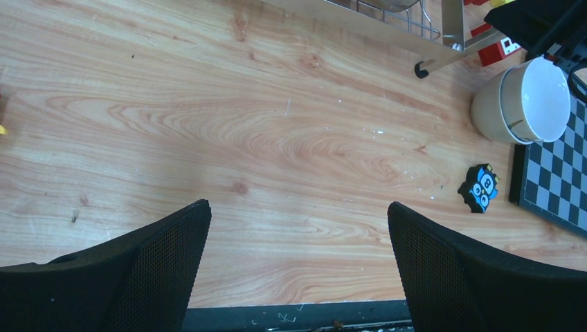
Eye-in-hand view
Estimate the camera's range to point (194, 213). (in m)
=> That's 0.127 metres.
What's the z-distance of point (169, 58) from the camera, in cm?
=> 28.1 centimetres.
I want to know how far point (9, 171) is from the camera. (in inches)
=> The camera is 8.8 inches from point (9, 171).
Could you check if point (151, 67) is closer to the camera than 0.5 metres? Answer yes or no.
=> Yes.
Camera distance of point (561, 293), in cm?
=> About 5.0 centimetres from the camera.
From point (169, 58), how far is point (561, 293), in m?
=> I get 0.312 metres.
